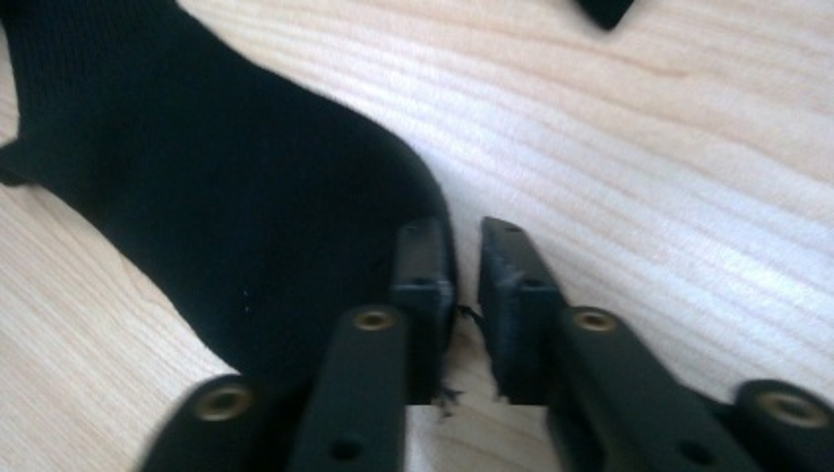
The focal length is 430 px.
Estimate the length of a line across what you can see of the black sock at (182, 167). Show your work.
Real size ≈ 8.0 cm
Edge pixels: (118, 249), (260, 71)
Apparent size = √((260 - 118)² + (249 - 71)²) = 228 px
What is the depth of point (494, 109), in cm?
13.7
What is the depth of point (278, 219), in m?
0.127
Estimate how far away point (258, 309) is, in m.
0.115
